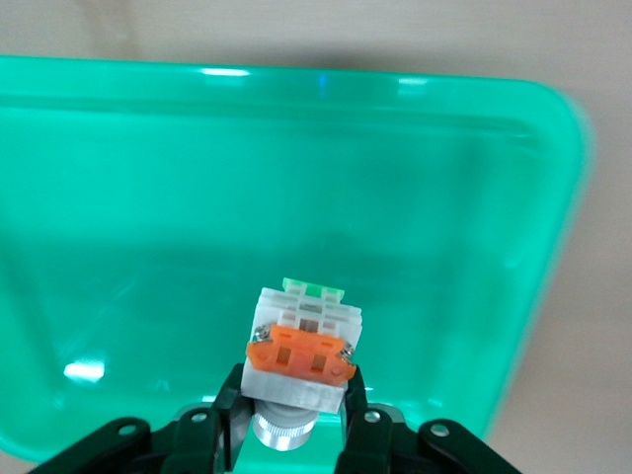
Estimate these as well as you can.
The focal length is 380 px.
Farther one, the spot at 89,409 or the spot at 46,252?
spot at 89,409
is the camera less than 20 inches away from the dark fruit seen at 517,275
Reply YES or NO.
Dark fruit not visible
Can you estimate how far the spot at 328,95 is from the spot at 142,212 (inches)? No need to be exact. Leave out the unit.
5
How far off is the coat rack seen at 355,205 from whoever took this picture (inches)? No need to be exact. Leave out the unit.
Not in view
Where in the image can you see the green tray?
149,197
